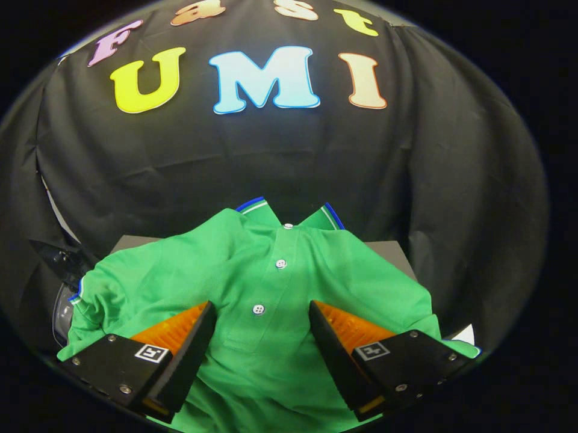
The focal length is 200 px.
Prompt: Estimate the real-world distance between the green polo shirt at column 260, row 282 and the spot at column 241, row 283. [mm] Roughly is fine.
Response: 17

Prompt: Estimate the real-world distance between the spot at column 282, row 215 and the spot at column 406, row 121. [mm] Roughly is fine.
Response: 723

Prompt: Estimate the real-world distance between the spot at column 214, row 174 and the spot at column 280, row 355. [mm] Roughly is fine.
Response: 697

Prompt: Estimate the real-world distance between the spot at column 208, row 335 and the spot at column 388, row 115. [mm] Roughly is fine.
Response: 884

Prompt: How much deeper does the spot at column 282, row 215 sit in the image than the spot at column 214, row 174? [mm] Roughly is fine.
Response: 144

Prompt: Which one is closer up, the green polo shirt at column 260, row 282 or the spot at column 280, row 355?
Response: spot at column 280, row 355

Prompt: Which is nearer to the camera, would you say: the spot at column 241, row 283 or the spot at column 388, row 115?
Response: spot at column 241, row 283

